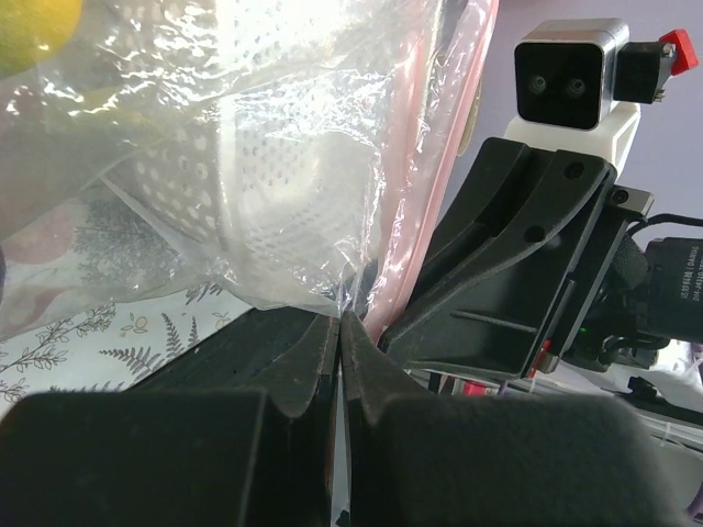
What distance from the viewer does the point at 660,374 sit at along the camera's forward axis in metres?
0.363

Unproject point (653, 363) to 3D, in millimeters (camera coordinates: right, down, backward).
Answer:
(227, 71, -312)

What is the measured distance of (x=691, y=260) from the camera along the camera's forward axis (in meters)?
0.218

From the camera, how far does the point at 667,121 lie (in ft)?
1.873

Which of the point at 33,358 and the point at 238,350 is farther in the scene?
the point at 238,350

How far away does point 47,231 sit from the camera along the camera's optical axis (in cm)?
19.2

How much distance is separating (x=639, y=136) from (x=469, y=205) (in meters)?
0.555

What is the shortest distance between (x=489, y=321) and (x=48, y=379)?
21.0 centimetres

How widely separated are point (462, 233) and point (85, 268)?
183mm

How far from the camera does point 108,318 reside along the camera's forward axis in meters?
0.232

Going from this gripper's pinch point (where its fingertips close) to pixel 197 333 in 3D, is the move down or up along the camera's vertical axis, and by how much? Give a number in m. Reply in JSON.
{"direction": "down", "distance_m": 0.028}

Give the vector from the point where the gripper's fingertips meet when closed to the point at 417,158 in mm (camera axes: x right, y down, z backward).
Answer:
(29, -57, -7)

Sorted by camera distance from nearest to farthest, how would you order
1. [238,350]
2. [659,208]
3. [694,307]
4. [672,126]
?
1. [694,307]
2. [238,350]
3. [672,126]
4. [659,208]

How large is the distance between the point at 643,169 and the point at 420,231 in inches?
24.17

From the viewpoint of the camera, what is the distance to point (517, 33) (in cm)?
61.2

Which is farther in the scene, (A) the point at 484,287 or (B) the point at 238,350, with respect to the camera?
(B) the point at 238,350

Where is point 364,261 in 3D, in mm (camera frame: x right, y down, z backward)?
(7, -2, -152)

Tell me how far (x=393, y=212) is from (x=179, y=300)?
0.179m

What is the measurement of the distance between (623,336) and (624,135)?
13.5cm

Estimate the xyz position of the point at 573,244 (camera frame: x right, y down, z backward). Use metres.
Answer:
(0.096, -0.010, -0.179)

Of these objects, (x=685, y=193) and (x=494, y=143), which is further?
(x=685, y=193)

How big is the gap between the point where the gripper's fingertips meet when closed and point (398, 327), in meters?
0.021

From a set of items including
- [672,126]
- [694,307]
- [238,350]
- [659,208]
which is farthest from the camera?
[659,208]

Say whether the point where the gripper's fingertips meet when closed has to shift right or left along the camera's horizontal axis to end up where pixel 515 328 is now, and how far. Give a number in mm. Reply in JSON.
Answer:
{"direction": "right", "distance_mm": 77}

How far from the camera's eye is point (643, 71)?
180 mm

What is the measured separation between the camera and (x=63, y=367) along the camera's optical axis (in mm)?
214

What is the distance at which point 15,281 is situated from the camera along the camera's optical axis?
0.186 metres
